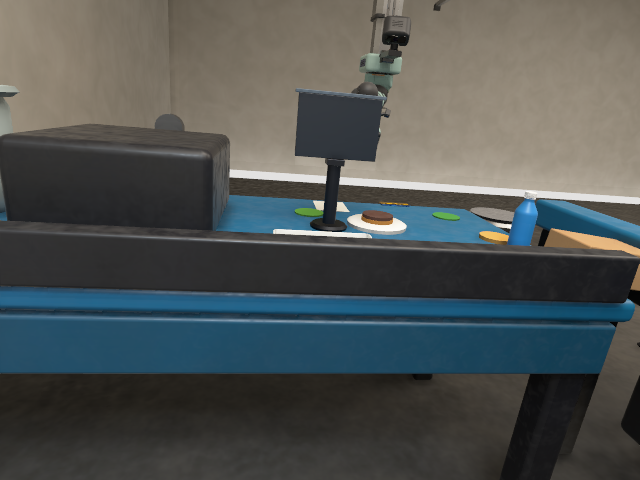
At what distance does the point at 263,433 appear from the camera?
1.613 meters

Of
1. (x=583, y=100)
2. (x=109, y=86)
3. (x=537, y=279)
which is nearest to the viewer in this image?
(x=537, y=279)

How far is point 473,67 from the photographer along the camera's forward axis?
7.426 m

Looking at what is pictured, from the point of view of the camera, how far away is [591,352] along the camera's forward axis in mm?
1007

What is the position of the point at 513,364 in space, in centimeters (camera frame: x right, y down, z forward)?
(47.0, 30.2, 99.1)

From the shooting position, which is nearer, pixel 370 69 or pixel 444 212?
pixel 444 212

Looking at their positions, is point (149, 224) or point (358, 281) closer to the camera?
point (358, 281)

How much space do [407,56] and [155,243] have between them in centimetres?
745.9

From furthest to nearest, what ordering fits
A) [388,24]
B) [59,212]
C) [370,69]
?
1. [370,69]
2. [388,24]
3. [59,212]

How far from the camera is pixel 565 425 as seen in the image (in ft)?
3.667

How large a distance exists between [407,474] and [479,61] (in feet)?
25.079

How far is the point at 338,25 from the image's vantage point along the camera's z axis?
6944mm

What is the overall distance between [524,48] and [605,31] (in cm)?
156.6

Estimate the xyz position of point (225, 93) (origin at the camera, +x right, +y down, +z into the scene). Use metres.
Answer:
(-1.640, -2.543, 7.078)

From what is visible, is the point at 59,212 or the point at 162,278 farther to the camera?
the point at 59,212

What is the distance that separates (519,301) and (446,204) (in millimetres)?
5485

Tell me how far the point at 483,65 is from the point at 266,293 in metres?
7.980

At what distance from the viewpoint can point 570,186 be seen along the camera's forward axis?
8.413m

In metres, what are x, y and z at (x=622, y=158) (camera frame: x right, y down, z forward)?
(6.194, -1.669, 8.349)

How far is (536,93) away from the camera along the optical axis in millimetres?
7714

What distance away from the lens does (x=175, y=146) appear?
101.0 cm

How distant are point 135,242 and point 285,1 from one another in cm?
714.2

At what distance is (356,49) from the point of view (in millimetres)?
7098
